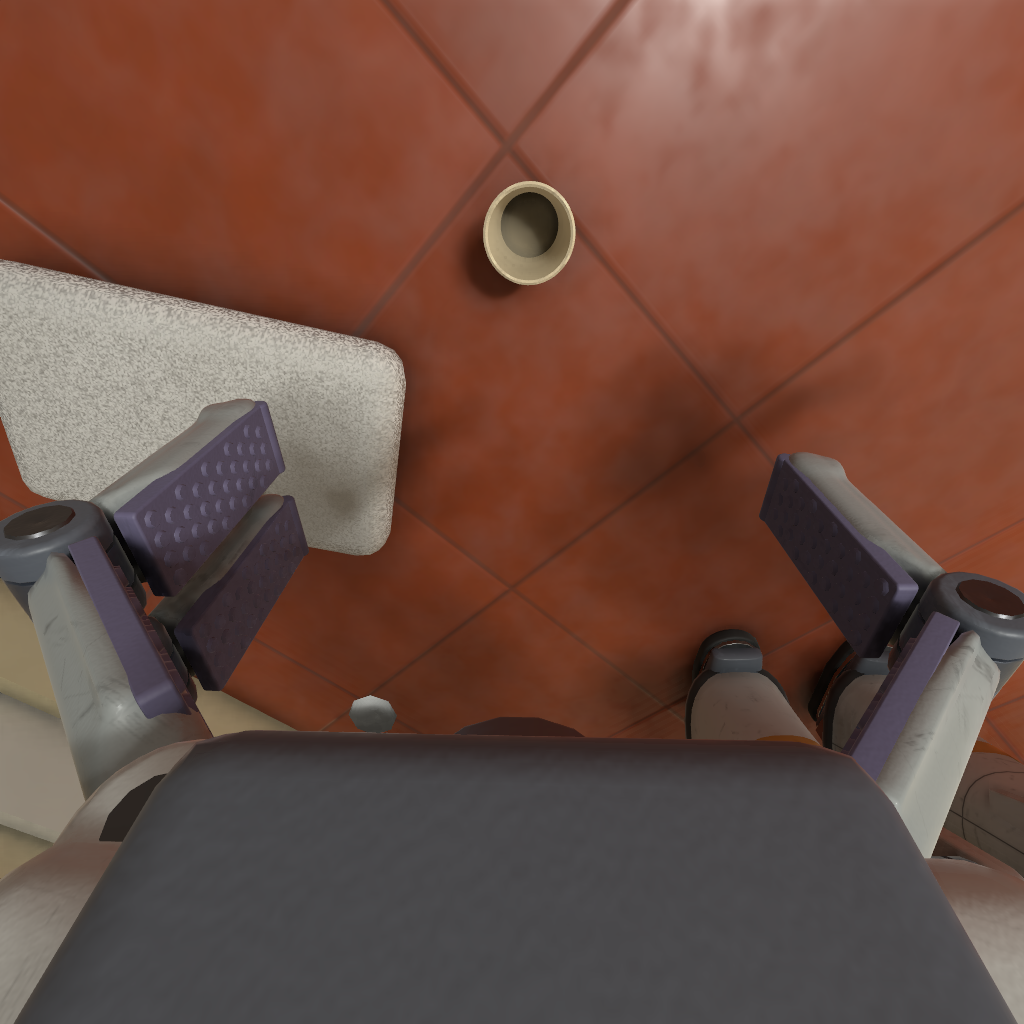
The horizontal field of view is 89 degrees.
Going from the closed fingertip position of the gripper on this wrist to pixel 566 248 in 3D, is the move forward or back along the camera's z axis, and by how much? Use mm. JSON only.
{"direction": "forward", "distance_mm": 217}

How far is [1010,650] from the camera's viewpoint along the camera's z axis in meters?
0.08

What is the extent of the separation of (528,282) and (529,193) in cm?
8.7

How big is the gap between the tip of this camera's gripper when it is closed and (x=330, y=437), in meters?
0.36

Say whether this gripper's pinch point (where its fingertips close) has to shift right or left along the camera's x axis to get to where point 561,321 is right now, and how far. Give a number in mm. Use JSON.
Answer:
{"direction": "right", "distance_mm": 39}

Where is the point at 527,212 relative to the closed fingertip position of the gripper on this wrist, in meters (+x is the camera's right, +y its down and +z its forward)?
(0.008, -0.219, 0.262)

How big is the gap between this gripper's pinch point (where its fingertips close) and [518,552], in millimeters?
454

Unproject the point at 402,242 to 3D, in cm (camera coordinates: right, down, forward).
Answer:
(-8.7, -21.5, 41.6)

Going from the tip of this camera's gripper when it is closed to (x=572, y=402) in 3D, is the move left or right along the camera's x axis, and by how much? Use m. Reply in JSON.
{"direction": "right", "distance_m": 0.053}

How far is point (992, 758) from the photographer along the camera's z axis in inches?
18.60

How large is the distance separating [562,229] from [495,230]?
4.8cm

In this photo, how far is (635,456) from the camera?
514 mm

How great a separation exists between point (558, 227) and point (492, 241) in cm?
7.0

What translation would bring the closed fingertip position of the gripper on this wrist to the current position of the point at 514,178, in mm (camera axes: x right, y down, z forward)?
(-2, -242, 258)

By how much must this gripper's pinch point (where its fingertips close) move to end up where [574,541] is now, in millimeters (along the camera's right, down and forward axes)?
(65, 40, 440)

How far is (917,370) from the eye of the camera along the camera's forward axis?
18.08 inches

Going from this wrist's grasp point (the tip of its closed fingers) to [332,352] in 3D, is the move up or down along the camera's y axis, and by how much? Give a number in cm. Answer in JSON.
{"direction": "up", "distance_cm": 12.0}

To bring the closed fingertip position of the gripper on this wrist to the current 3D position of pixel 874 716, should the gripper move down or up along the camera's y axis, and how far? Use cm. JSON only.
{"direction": "down", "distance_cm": 3.3}

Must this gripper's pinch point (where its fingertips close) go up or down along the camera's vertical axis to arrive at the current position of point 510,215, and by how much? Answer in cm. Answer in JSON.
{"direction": "up", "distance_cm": 21.7}

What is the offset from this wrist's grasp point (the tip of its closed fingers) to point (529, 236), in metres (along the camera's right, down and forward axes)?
(0.010, -0.205, 0.271)
